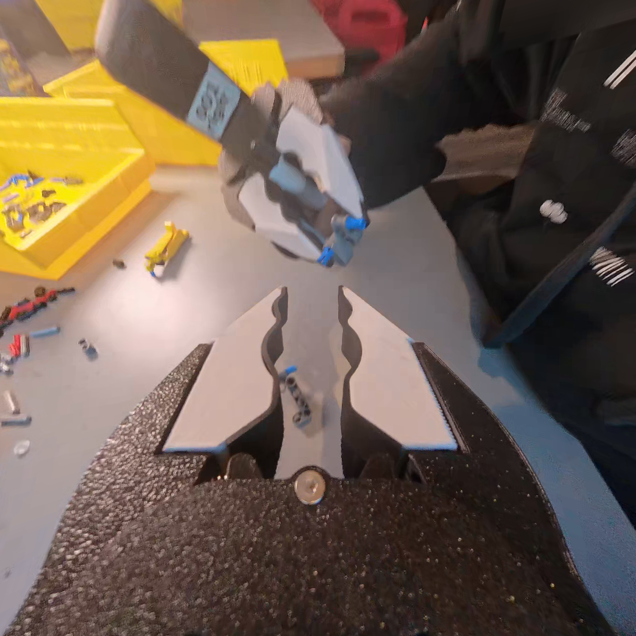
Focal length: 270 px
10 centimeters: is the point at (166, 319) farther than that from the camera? Yes
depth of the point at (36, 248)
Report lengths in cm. Roughly 26.0 centimeters.
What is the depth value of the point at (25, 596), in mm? 152 millimeters or so.
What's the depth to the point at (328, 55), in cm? About 52.4 centimeters from the camera.
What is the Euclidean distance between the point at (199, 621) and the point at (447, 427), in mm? Just about 60 millimeters.
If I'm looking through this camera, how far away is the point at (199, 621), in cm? Maybe 3.7 centimeters.
